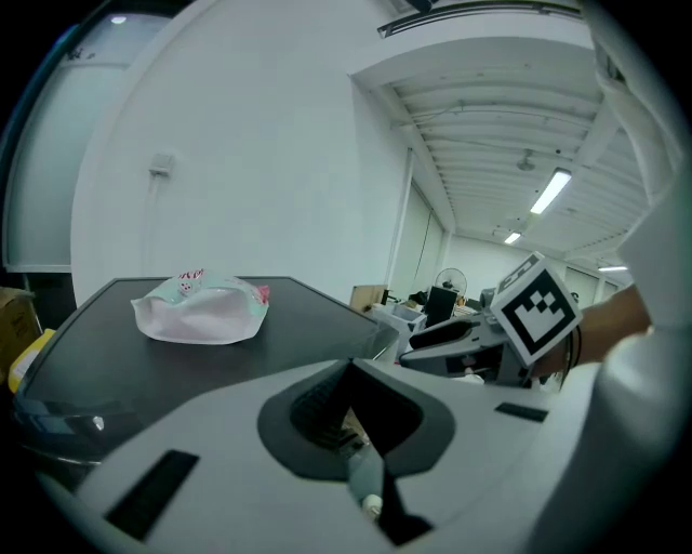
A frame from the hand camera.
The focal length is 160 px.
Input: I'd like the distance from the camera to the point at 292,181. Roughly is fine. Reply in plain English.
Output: The distance between the lens and the point at 292,181 is 78 cm.
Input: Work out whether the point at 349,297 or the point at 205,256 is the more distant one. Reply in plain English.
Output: Of the pair the point at 349,297 and the point at 205,256, the one farther out is the point at 349,297.
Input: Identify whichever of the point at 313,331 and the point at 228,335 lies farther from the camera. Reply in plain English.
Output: As for the point at 313,331 and the point at 228,335, the farther away is the point at 313,331.
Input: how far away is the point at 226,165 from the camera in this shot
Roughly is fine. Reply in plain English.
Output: The point at 226,165 appears at a camera distance of 53 cm.
